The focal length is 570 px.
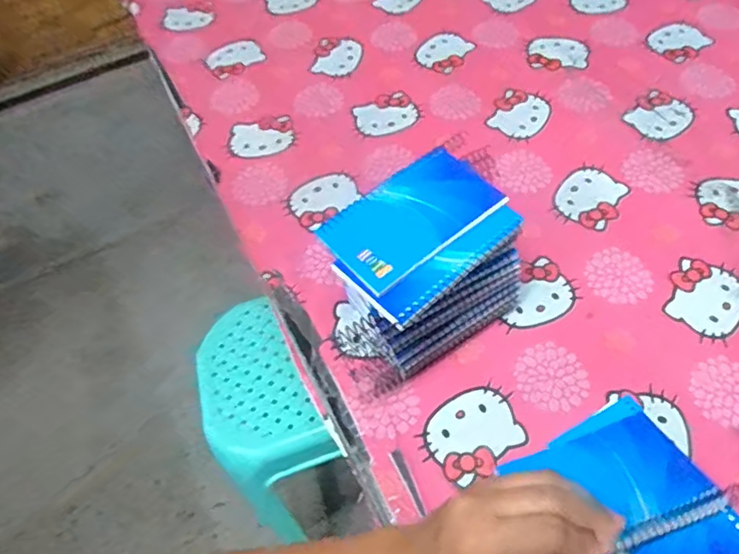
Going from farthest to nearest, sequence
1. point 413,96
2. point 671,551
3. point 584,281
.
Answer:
1. point 413,96
2. point 584,281
3. point 671,551

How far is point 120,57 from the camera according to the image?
1615mm

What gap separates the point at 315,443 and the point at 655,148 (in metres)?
0.58

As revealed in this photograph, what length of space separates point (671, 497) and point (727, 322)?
229 millimetres

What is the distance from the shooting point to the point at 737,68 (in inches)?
26.34

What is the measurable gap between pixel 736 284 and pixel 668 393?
0.14 metres

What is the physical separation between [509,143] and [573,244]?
16.7cm

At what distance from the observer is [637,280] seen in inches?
20.60

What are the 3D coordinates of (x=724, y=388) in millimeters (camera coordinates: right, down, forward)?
(306, 97, 444)

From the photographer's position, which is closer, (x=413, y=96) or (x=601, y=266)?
(x=601, y=266)

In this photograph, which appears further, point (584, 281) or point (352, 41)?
point (352, 41)

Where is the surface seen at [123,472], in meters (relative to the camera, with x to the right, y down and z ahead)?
(-0.573, 0.475, 1.486)

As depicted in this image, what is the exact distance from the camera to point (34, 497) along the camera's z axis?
4.888 feet

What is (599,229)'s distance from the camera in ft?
1.86

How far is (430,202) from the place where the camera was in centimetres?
45.6

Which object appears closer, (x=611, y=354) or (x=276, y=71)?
(x=611, y=354)

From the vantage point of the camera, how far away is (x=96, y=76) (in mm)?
1636

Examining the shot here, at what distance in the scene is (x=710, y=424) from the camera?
430mm

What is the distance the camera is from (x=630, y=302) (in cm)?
51.1

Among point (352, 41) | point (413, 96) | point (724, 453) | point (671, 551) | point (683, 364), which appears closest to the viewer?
point (671, 551)

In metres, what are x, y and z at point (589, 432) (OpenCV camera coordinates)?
(0.157, 0.111, 0.383)

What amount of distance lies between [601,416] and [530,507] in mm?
144

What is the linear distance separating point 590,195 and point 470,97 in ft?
0.71
